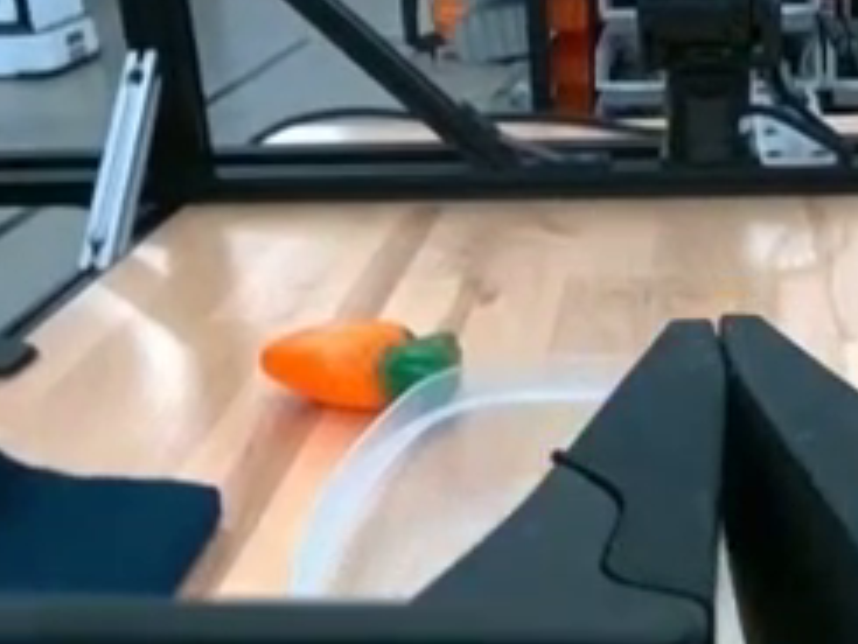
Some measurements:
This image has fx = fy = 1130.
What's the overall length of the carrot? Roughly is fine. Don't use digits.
Nine centimetres.
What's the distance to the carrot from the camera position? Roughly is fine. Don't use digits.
Fifty-one centimetres.
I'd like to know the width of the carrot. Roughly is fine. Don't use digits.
Four centimetres.
